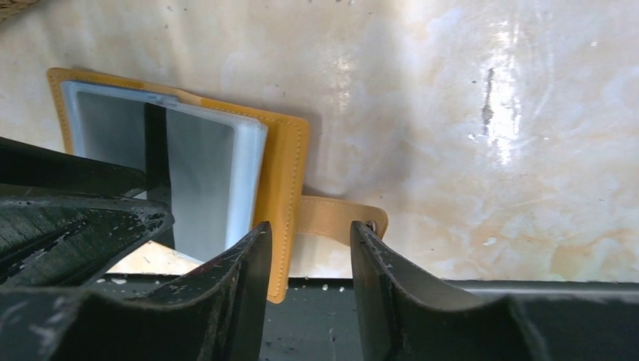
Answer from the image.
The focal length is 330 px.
Question: Tell me the distance from the viewpoint to pixel column 5, row 219. I need it in centimeters.
Answer: 11.3

Question: pixel column 333, row 53 further than 30 cm from cam
True or false?
Answer: false

Question: Less than 40 cm between the lens and pixel column 99, row 47? True or false?
Answer: true

Question: How much farther away does pixel column 377, row 109 sit than pixel column 429, row 338? I need it in centimeters.
Answer: 10.1

Question: From the camera, how far is pixel column 420, row 75? I need it in centimeters.
Answer: 14.2

